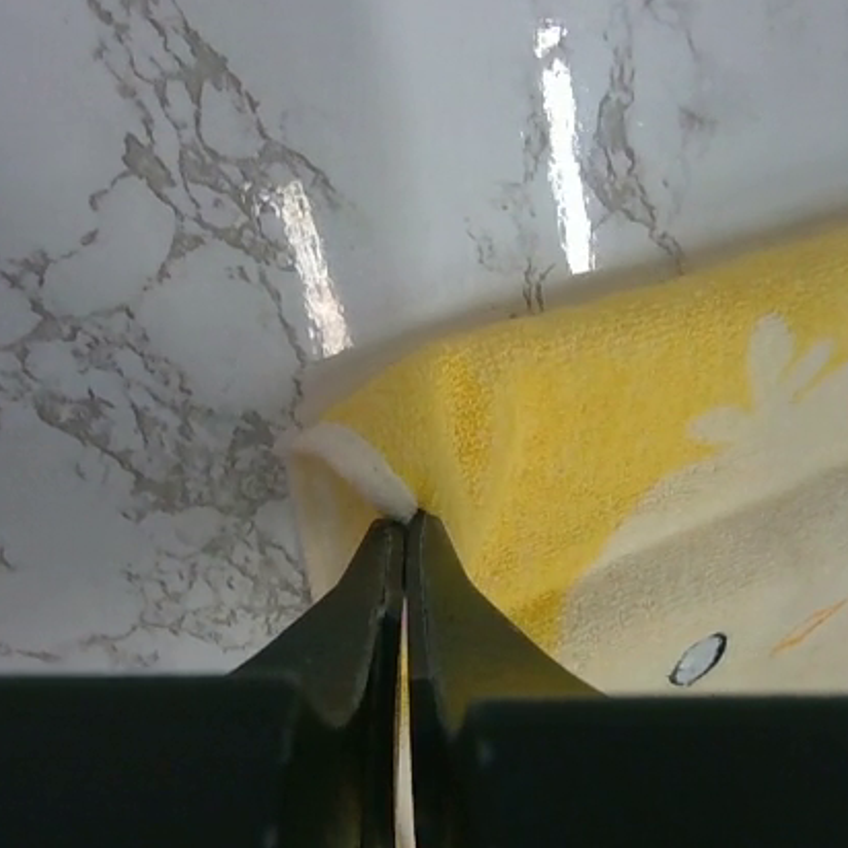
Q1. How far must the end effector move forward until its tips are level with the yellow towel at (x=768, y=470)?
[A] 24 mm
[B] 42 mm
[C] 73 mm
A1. [B] 42 mm

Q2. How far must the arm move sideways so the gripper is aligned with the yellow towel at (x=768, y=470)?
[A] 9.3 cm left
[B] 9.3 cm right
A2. [B] 9.3 cm right

